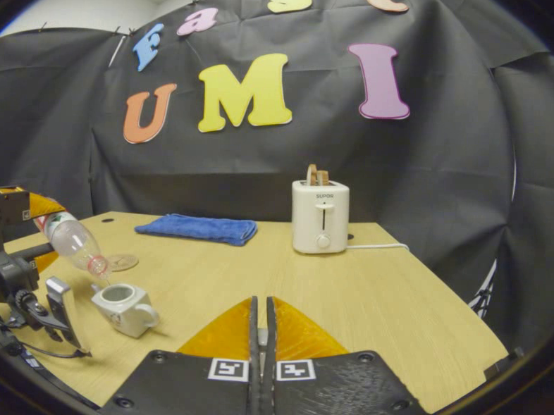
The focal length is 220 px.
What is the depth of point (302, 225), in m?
0.46
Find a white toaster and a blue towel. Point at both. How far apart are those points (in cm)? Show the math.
White toaster: at (318, 201), depth ~ 43.1 cm
Blue towel: at (215, 229), depth ~ 59.3 cm
Difference in the image plane ~ 25.5 cm
Depth difference = 59.3 - 43.1 = 16.2 cm
Distance = sqrt(difference in the image plane**2 + depth difference**2) = sqrt(25.5**2 + 16.2**2) = 30.2 cm
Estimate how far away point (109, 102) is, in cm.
83.9
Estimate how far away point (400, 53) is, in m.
0.43
